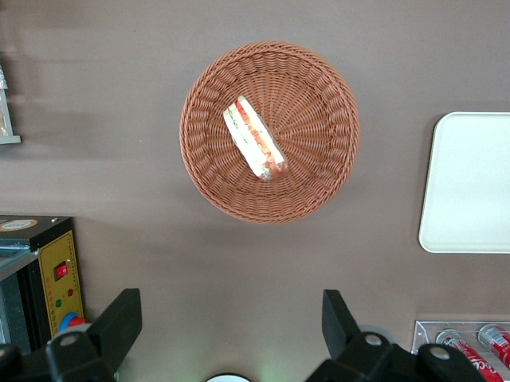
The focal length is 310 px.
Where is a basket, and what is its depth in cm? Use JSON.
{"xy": [319, 171], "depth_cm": 55.8}
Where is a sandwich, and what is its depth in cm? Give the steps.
Location: (255, 138)
Endpoints: (238, 148), (268, 129)
Size in the image = sqrt((268 - 238)^2 + (148 - 129)^2) = 36 px
True size: about 5.3 cm
Distance from the camera = focal length * true size / size in the image = 310 * 5.3 / 36 = 45.6 cm
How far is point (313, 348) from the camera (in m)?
0.665
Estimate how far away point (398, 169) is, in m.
0.570
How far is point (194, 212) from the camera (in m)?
0.596
